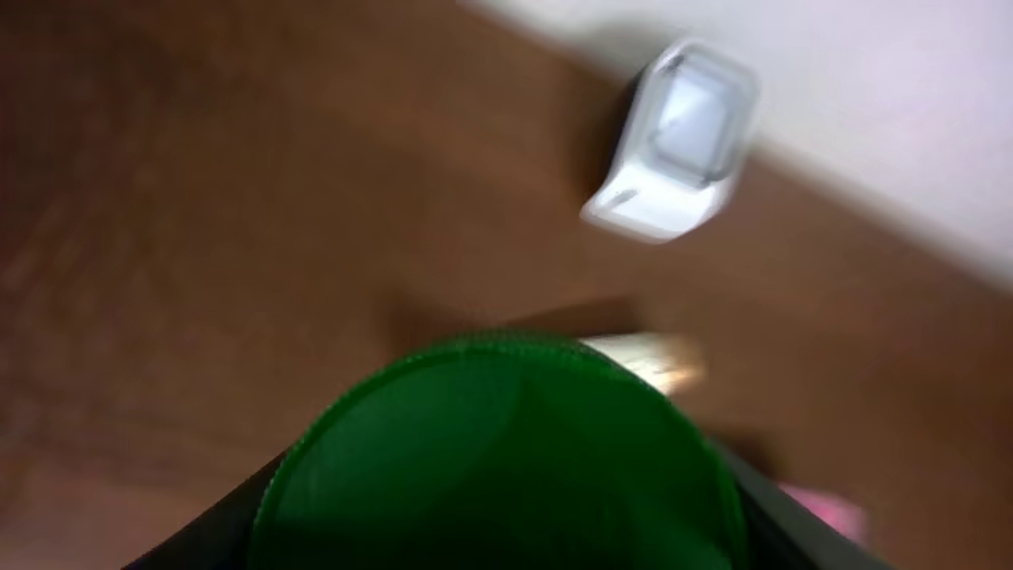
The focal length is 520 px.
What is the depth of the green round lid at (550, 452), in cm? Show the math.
Physical span ≈ 5.9 cm
Opposite edges: (290, 452), (713, 452)
Span in pixels = 713 − 290 = 423 px
Depth = focal length × physical span ÷ span in pixels = 520 × 5.9 ÷ 423 = 7.3 cm
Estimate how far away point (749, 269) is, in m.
0.489
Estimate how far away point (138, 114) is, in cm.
34.4
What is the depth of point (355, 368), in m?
0.361
